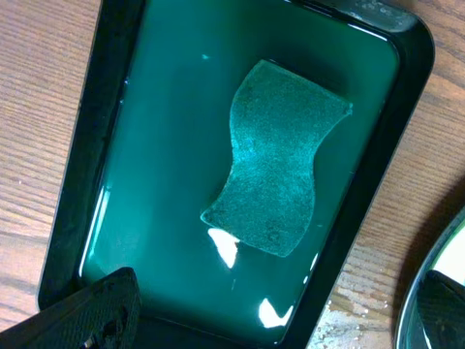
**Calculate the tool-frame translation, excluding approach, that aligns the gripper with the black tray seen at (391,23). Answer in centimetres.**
7.0 centimetres to the right / 7.1 centimetres up

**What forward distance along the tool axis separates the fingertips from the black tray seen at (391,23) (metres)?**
0.143 metres

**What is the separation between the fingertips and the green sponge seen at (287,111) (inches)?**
5.0 inches

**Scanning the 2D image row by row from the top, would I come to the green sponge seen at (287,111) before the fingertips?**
yes

